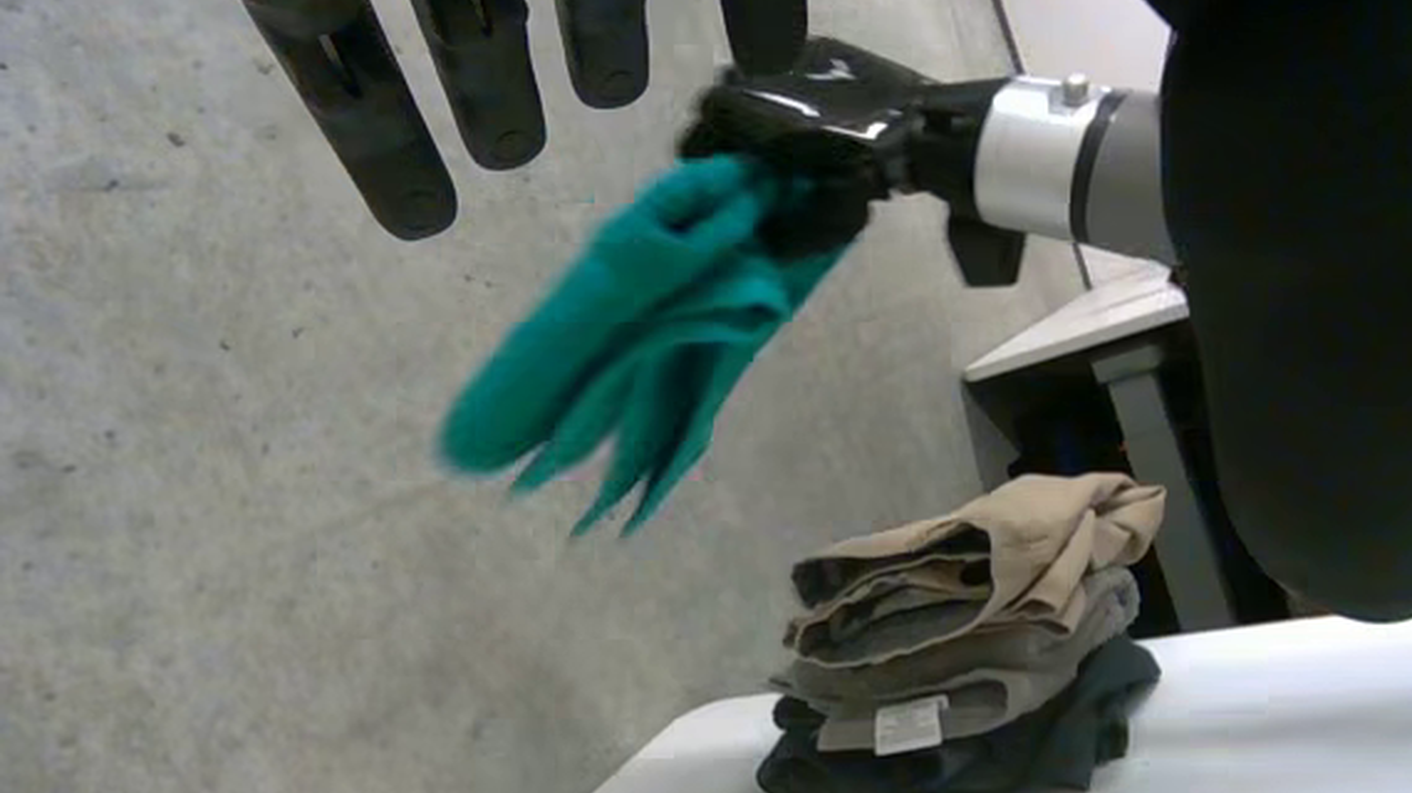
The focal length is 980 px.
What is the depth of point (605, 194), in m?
1.066
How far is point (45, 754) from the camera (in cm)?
53.9
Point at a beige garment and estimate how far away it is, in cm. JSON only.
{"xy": [1044, 534], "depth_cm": 58.8}
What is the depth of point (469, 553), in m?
0.809
